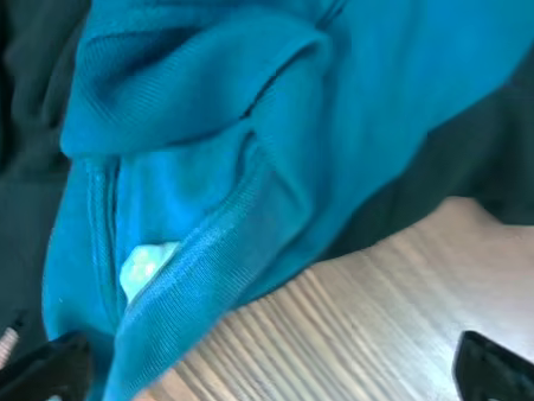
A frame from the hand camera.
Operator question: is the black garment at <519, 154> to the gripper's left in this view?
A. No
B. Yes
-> A.
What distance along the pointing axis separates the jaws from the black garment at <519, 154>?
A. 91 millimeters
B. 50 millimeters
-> A.
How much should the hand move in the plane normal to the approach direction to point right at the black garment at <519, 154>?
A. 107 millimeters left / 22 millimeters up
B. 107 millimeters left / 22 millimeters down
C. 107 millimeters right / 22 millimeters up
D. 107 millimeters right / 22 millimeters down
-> C.
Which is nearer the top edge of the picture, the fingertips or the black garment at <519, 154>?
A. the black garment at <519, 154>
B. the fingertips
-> A.
